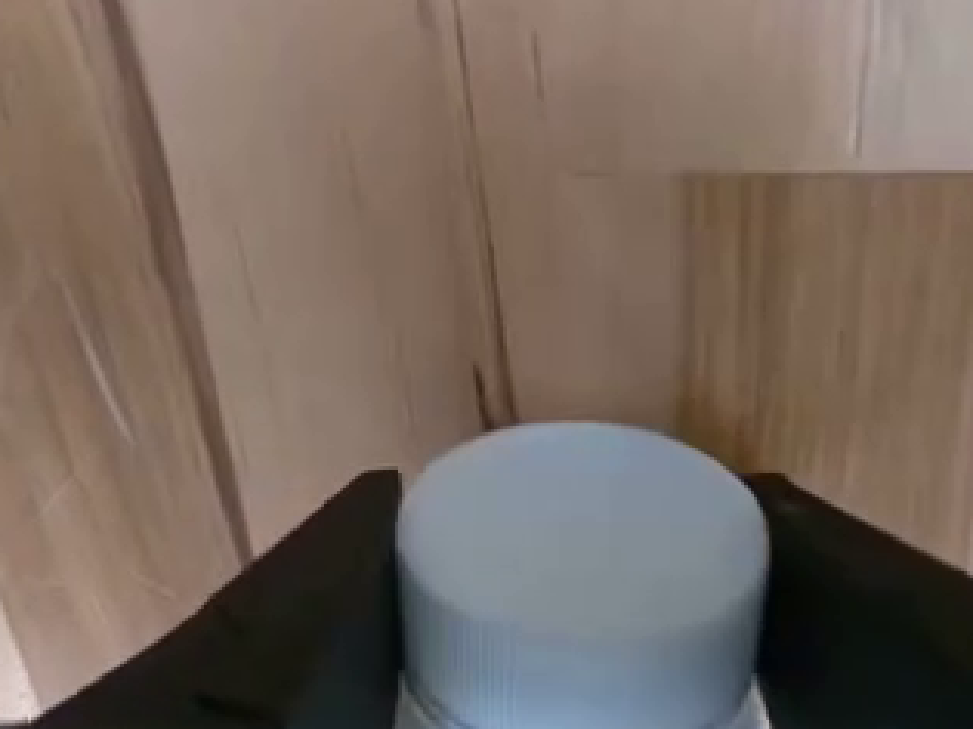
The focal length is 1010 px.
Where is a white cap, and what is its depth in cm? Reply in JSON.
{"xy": [585, 539], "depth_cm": 9.1}
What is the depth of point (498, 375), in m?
0.120
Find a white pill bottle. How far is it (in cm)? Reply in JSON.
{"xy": [585, 616], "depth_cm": 8.2}
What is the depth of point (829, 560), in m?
0.083
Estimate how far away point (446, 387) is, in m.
0.122
